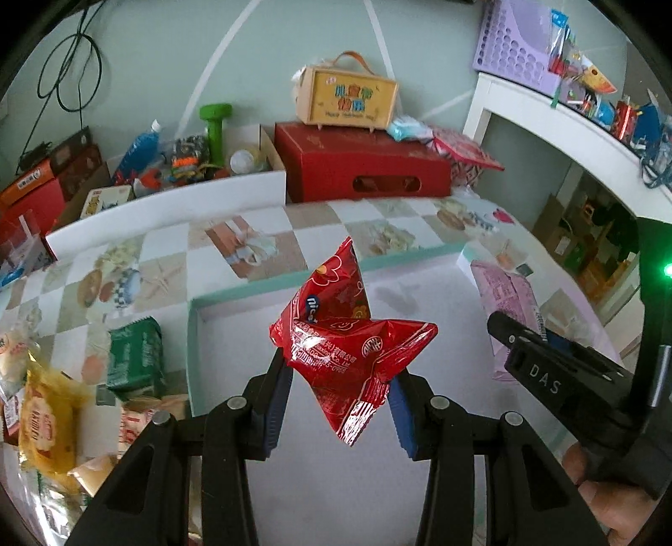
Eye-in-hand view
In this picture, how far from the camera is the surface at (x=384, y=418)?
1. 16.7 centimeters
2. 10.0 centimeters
1. 16.7 centimeters
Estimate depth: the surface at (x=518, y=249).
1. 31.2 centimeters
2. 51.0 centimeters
1. 31.2 centimeters
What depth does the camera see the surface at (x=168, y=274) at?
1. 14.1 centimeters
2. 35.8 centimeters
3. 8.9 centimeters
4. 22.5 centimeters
4. 22.5 centimeters
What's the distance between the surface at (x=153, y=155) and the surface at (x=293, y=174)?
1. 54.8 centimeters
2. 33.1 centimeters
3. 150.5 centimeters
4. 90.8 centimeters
2. 33.1 centimeters
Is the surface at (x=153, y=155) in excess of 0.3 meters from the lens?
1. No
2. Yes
2. Yes
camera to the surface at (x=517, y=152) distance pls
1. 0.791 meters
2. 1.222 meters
1. 0.791 meters
